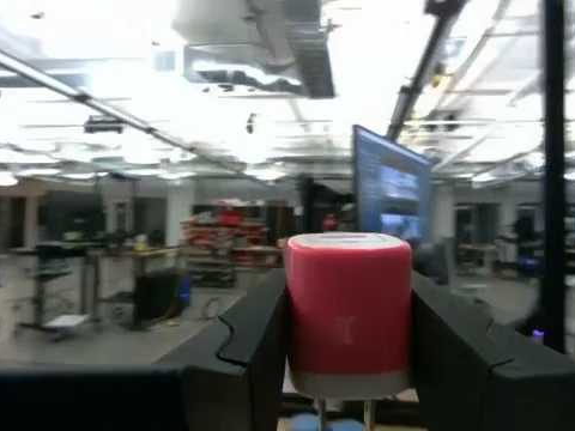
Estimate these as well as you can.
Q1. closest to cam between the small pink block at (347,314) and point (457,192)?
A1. The small pink block at (347,314).

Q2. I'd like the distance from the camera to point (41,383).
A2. Roughly 0.036 m.

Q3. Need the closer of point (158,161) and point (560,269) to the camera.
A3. Point (560,269).

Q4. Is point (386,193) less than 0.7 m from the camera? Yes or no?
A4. No.

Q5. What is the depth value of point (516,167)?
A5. Roughly 4.341 m.

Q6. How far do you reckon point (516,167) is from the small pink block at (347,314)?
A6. Roughly 5.046 m.

